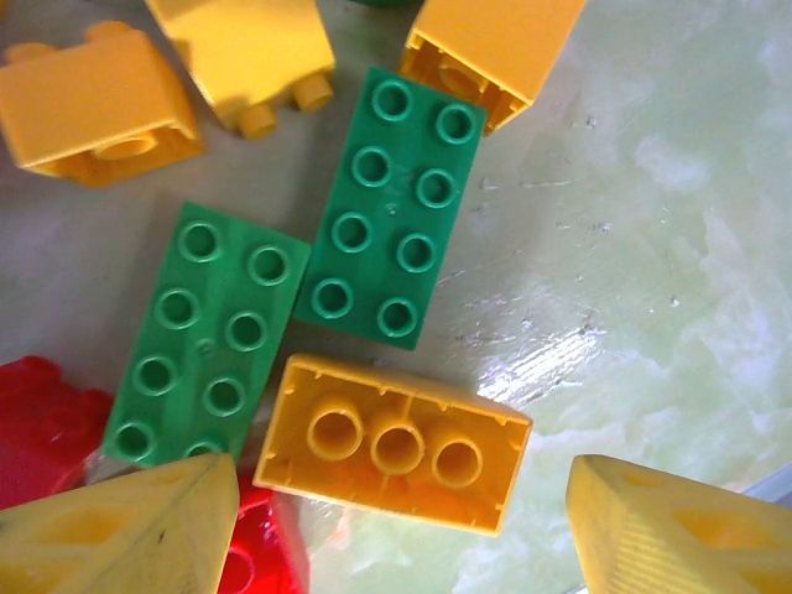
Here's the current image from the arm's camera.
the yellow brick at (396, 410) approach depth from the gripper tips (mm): 25
